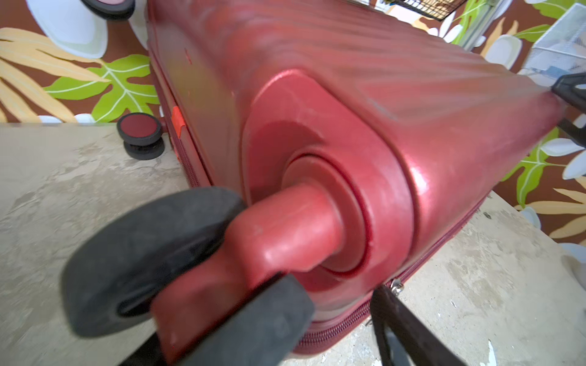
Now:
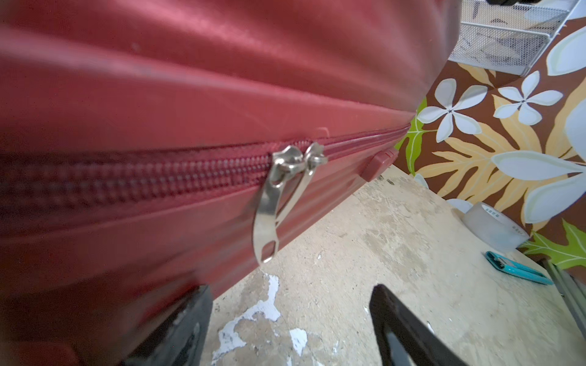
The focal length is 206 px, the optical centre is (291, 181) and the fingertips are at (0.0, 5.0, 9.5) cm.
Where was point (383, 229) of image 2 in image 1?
[466, 262]
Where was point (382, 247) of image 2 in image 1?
[462, 276]
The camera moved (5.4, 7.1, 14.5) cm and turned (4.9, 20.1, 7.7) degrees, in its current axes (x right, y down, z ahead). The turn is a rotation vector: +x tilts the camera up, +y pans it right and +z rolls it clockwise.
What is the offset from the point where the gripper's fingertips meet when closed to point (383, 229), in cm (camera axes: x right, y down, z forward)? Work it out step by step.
Same point in image 1: (466, 262)
Lens distortion: small, but non-square pixels can throw off triangulation
Estimated depth ≈ 30.4 cm
Right of the camera ≈ 13.6 cm
Down from the camera ≈ 6.8 cm
Offset = (right, down, depth) - fingertips = (13.6, 6.8, 30.4) - (0.0, 5.0, 9.5) = (13.6, 1.8, 20.9) cm
Between the fingers? no
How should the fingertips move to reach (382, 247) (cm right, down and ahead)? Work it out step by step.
Same point in image 1: (462, 276)
Lens distortion: small, but non-square pixels can throw off triangulation
Estimated depth ≈ 27.2 cm
Right of the camera ≈ 12.1 cm
Down from the camera ≈ 8.2 cm
Offset = (right, down, depth) - fingertips = (12.1, 8.2, 27.2) - (0.0, 5.0, 9.5) = (12.1, 3.2, 17.7) cm
Between the fingers? no
